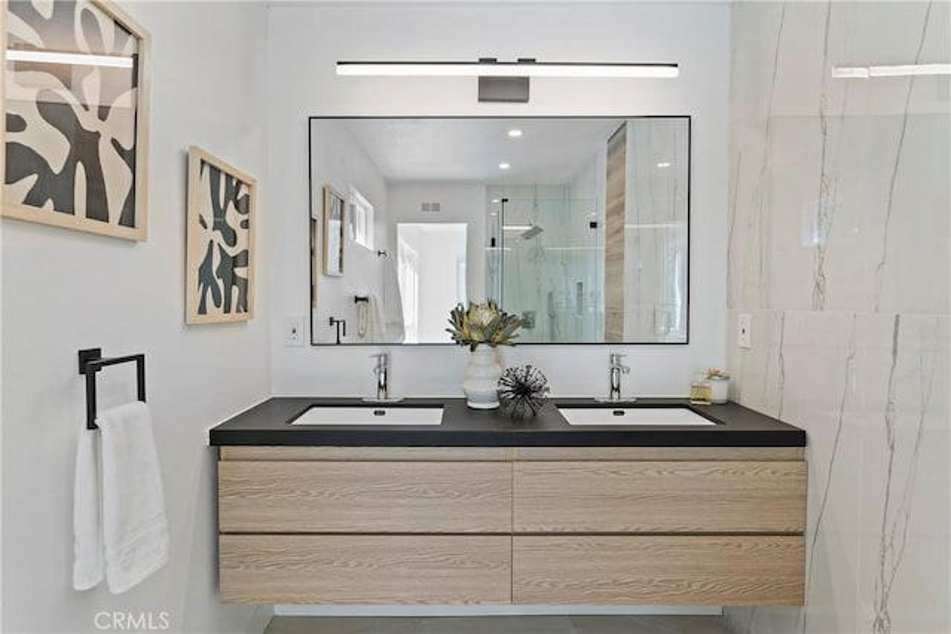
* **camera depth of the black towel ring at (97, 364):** 1.3 metres
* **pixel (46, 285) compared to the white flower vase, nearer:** pixel (46, 285)
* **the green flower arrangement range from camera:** 2.2 metres
